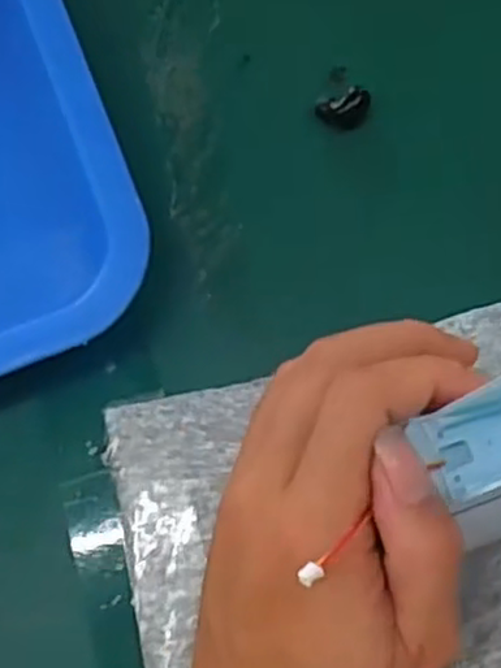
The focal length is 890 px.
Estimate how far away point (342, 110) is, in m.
0.338
